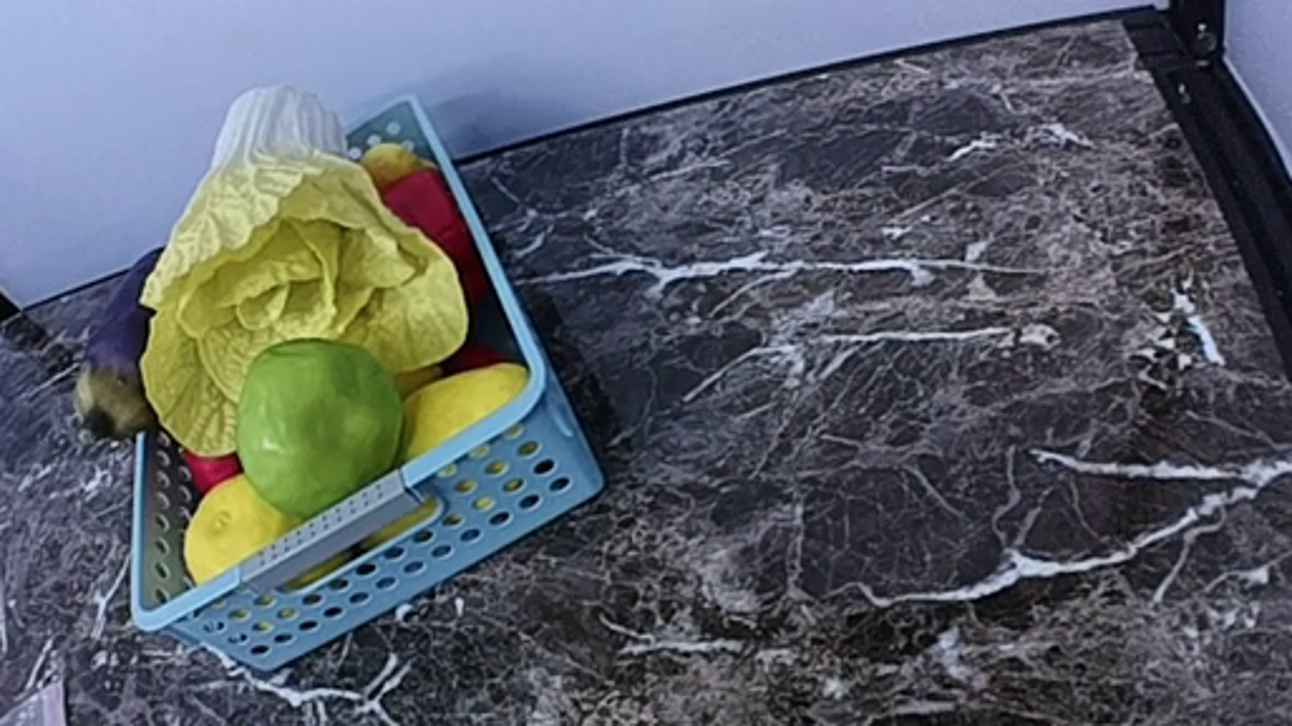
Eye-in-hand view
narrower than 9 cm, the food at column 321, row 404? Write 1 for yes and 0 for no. 1
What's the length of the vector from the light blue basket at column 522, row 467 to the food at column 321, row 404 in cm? 8.3 cm
